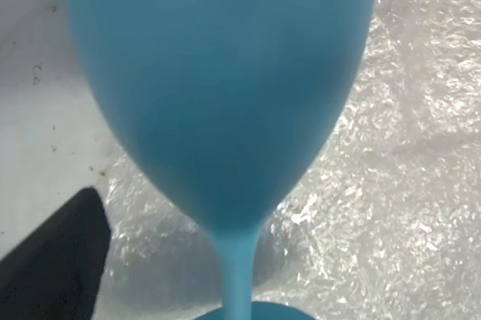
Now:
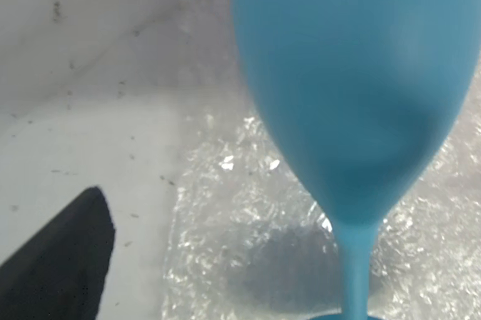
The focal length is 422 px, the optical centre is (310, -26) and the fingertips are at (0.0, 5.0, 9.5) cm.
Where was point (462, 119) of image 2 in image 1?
[408, 89]
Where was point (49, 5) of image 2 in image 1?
out of view
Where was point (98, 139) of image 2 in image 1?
[11, 132]
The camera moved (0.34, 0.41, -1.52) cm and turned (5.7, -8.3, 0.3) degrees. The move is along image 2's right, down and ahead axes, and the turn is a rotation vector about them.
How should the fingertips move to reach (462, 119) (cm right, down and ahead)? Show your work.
Same point in image 1: (408, 89)
Lens distortion: small
Corrected for the turn = (408, 89) rotated by (-5.7, 8.3, -0.3) degrees = (481, 142)
Shift in y = 142 − 119 = 23 px
Pixels from centre = 142 − (-26) = 168 px
Depth = (focal length × move down − pixels from centre × move ahead) / shift = (422 × 0.41 − 168 × (-1.52)) / 23 = (173.02 − (-255.36)) / 23 = 428.38 / 23 = 18.6 cm
Right of the camera ≈ 6.7 cm
Down from the camera ≈ 6.0 cm
From the fingertips = (right, down, depth) − fingertips = (6.7, 6.0, 18.6) − (0.0, 5.0, 9.5) = (6.7, 1.0, 9.1) cm
Would the fingertips close on that exact spot? no
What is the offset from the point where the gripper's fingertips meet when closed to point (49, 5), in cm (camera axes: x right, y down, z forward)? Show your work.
Same point in image 1: out of view, so can't triangulate
Depth ≈ 15.9 cm
Right of the camera = (x − centre x) × depth / focal length = (49 − 310) × 15.9 / 422 = -9.8 cm
Down from the camera = (y − centre y) × depth / focal length = (5 − (-26)) × 15.9 / 422 = 1.2 cm
From the fingertips = (right, down, depth) − fingertips = (-9.8, 1.2, 15.9) − (0.0, 5.0, 9.5) = (-9.8, -3.8, 6.4) cm
Would the fingertips close on that exact spot? no
